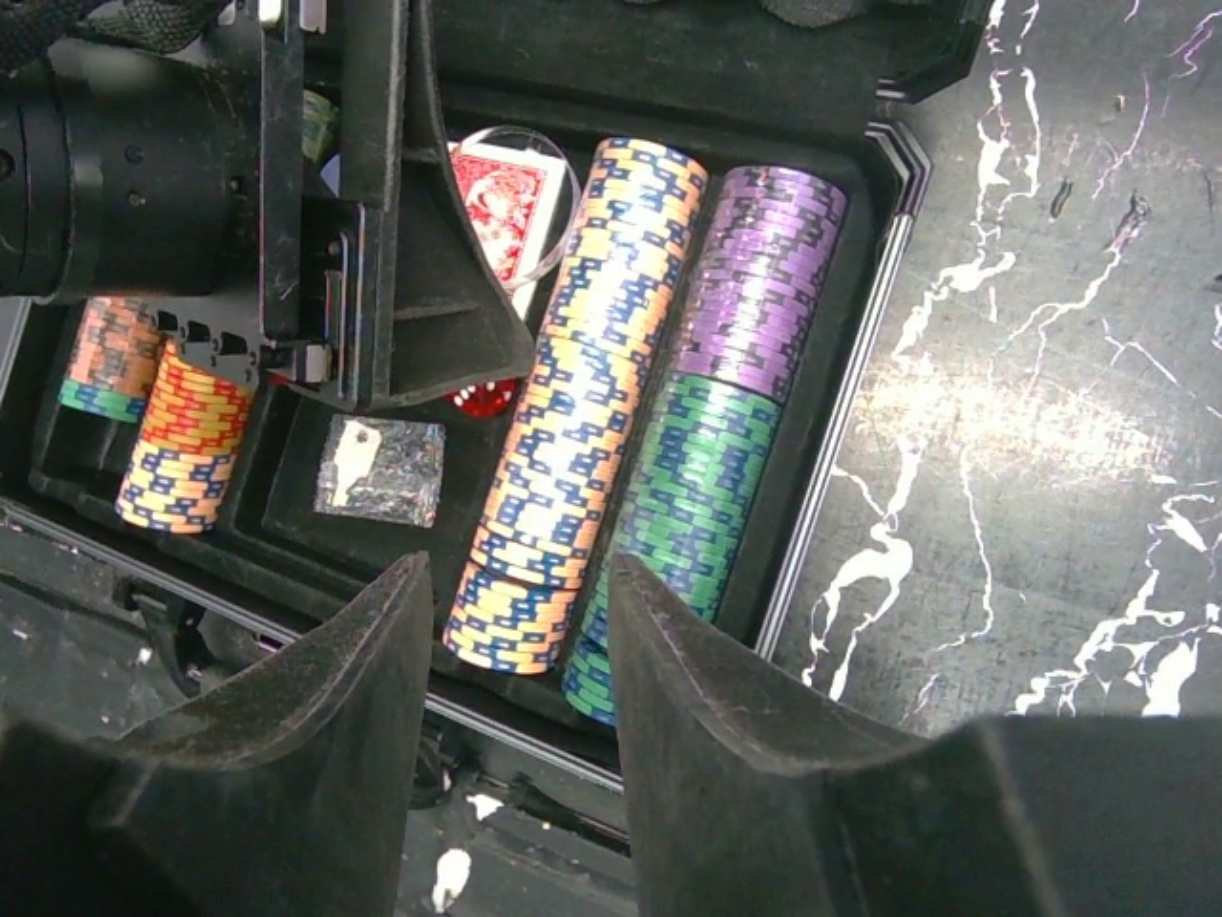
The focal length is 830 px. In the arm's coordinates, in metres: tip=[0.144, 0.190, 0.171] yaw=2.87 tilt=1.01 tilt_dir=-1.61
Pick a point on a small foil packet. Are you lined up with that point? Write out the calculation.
Small foil packet: pixel (380, 453)
Going straight down, the gripper lands at: (667, 560)
Offset right in the image ~ -0.110 m
Offset up in the image ~ 0.042 m
Image right, in the arm's axes = (cos(yaw), sin(yaw)) = (cos(2.87), sin(2.87)) = (-0.963, 0.268)
Image up, in the arm's axes = (-sin(yaw), cos(yaw)) = (-0.268, -0.963)
Move = offset right * image right + offset up * image up = -0.110 * (-0.963, 0.268) + 0.042 * (-0.268, -0.963) = (0.095, -0.070) m
New position = tip + move = (0.144, 0.190) + (0.095, -0.070) = (0.239, 0.120) m
Length of the move = sqrt(0.095**2 + (-0.070)**2) = 0.118 m
Lined up (within 0.02 m)? 0.118 >= 0.02, so no
